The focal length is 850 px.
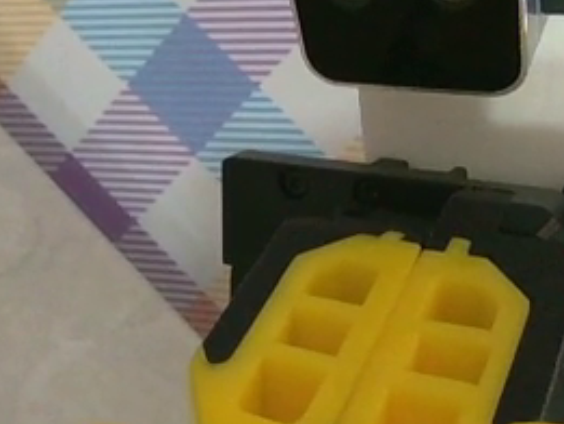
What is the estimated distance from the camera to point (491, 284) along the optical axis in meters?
0.13

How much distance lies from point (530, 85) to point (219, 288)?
633mm

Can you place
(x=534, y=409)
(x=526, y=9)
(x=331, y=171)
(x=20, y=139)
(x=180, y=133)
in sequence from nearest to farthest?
1. (x=534, y=409)
2. (x=526, y=9)
3. (x=331, y=171)
4. (x=180, y=133)
5. (x=20, y=139)

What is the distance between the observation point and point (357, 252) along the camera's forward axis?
0.458 ft

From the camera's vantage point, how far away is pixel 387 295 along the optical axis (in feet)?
0.43

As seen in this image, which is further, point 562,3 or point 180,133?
point 180,133

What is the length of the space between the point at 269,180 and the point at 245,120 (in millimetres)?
554

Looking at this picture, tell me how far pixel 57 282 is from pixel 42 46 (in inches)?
9.60

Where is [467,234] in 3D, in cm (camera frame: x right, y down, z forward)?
(3.1, 0.4, 13.9)

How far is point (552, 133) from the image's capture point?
162mm

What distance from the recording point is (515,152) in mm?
167

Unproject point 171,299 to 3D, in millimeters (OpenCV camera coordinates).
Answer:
(-101, 79, 793)

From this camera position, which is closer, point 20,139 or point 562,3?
point 562,3

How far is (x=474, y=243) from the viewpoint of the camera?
0.451 feet

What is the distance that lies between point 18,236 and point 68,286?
0.171ft

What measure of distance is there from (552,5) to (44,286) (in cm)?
53.9

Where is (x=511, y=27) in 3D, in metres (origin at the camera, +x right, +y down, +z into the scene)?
(0.039, -0.031, 0.140)

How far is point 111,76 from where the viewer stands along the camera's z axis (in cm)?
74.9

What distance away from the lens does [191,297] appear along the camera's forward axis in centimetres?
78.6

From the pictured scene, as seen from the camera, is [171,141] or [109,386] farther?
[171,141]

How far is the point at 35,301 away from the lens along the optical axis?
0.61 meters

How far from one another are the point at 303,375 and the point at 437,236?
35mm

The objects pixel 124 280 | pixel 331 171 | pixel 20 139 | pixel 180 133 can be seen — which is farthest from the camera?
pixel 20 139
